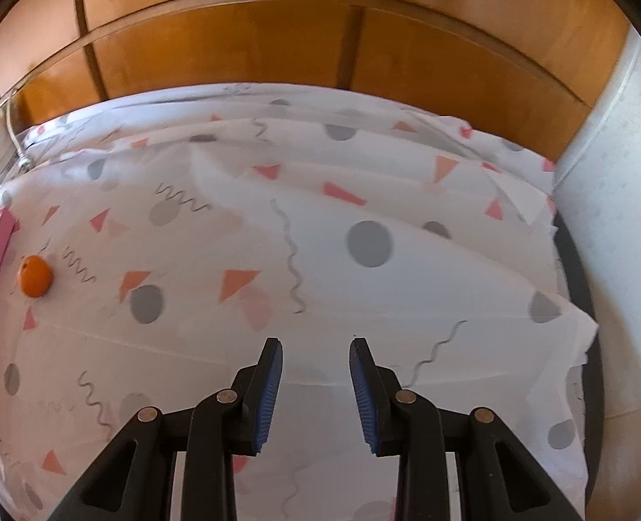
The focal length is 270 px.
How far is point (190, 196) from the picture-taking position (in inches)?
8.27

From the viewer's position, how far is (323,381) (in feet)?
0.48

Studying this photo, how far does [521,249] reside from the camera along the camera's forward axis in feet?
0.72

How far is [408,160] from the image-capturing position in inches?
8.83

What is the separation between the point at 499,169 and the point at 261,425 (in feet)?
1.01

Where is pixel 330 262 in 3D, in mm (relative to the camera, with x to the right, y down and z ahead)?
(7, 1, 182)

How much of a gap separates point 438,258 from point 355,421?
0.11m

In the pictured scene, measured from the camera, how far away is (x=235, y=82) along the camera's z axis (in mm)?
283

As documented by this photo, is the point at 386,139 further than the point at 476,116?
No

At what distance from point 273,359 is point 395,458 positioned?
0.11 m

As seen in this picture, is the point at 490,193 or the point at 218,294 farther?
the point at 490,193

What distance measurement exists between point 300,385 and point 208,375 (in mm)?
57

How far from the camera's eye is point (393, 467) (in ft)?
0.40

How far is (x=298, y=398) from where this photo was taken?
0.14 metres

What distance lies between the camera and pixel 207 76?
27.2 centimetres

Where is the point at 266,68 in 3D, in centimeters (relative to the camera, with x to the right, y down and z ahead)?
(-6.6, -24.3, 26.8)

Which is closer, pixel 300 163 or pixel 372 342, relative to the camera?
pixel 372 342
